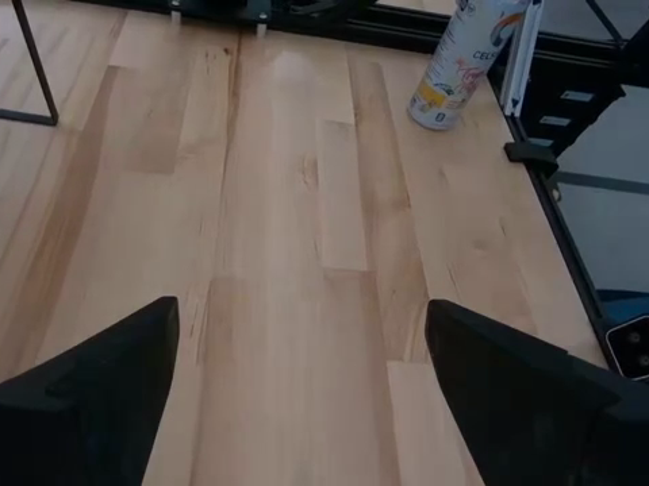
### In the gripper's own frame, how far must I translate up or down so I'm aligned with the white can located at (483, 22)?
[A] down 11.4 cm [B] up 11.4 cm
B

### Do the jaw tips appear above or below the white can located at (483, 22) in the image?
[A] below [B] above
A

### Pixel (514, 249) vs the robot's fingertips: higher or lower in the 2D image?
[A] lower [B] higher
B

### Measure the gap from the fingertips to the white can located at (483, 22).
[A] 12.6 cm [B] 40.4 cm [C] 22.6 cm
B

